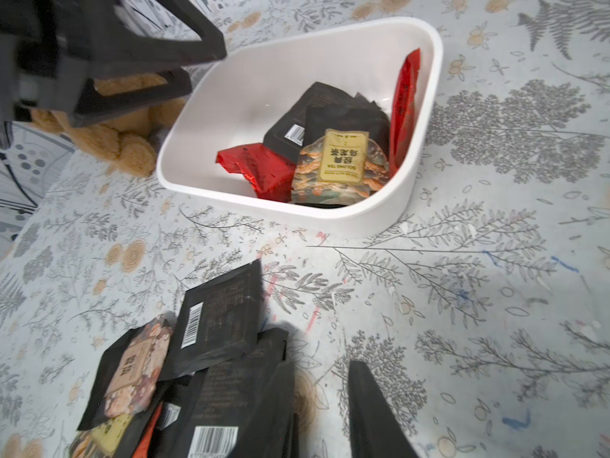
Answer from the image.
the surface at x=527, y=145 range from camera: 178 mm
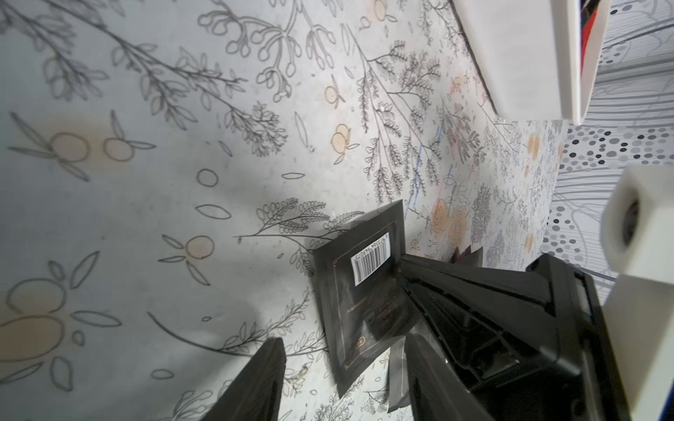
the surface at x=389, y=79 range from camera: 136 mm
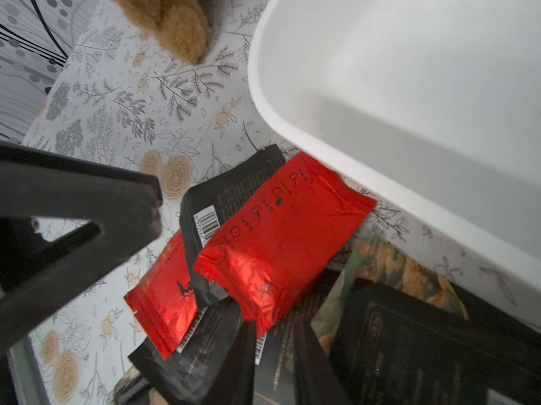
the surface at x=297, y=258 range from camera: 118 mm
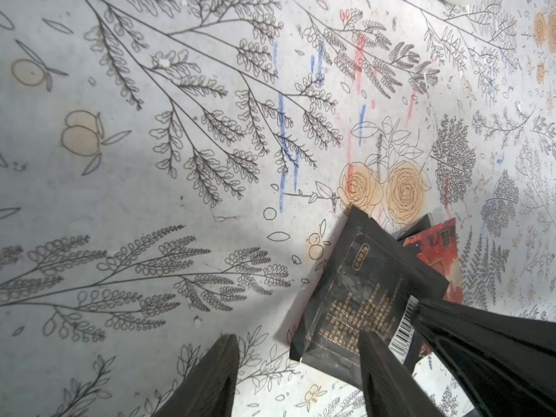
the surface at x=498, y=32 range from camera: 186 mm
